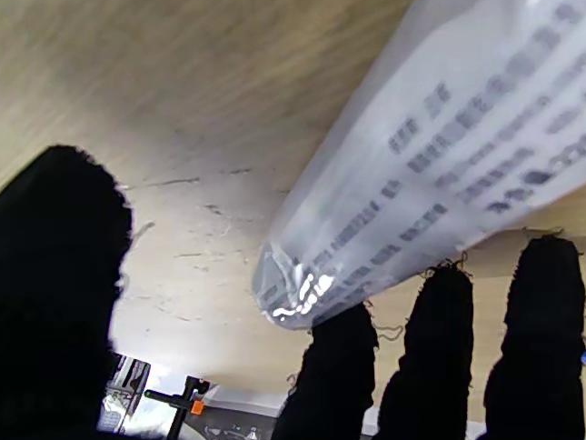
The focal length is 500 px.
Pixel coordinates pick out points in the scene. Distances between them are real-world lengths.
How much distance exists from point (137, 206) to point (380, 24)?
149 millimetres

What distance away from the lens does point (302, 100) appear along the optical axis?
0.114 metres

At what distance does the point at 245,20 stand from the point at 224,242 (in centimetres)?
13.5

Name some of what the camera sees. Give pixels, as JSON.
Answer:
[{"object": "tube", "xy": [532, 64]}]

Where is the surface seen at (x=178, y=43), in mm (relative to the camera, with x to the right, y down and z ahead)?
(-24, -37, 109)

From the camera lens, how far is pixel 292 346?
0.401 m

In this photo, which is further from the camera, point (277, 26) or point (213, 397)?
point (213, 397)

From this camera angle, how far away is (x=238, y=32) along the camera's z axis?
0.100 meters

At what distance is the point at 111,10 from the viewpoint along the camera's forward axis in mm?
107

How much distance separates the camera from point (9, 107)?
0.536ft

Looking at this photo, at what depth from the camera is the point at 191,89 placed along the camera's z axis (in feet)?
0.406

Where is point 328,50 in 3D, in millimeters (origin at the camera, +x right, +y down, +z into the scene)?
(7, -33, 96)

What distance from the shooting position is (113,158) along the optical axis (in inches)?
6.90

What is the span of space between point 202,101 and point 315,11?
47mm

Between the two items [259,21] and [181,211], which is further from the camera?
[181,211]

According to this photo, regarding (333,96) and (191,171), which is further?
(191,171)

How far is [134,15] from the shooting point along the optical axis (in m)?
0.106

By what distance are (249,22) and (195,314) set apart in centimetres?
31.7
